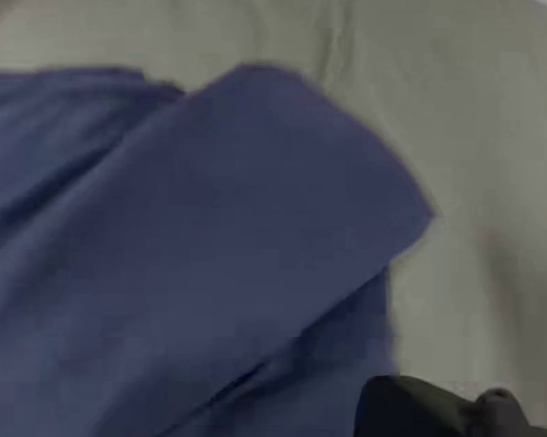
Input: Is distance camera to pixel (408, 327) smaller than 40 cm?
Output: Yes.
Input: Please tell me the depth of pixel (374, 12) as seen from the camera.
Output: 38.0 cm.
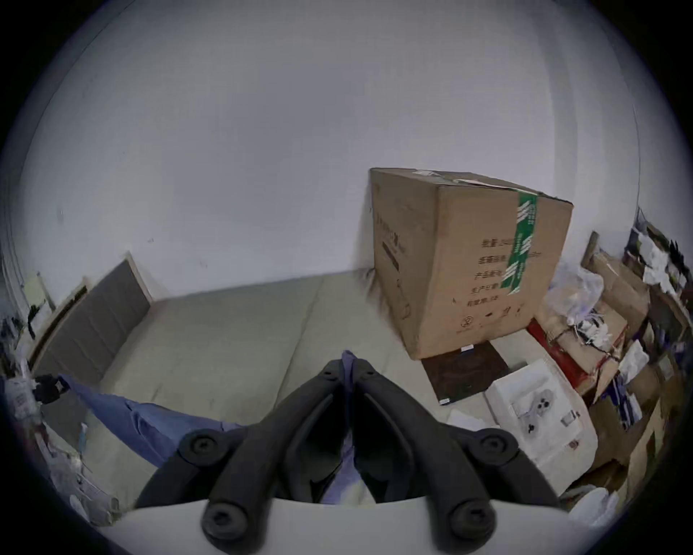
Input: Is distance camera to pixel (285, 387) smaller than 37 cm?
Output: No.
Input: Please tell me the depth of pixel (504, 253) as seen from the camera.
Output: 40.3 cm.
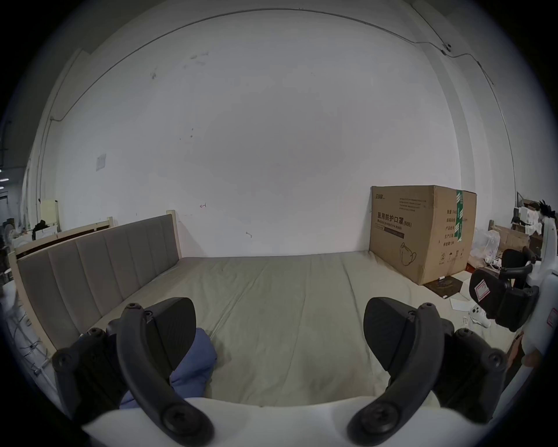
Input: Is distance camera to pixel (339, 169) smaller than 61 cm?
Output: No.
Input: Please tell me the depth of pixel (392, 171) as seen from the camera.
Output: 108.4 cm.
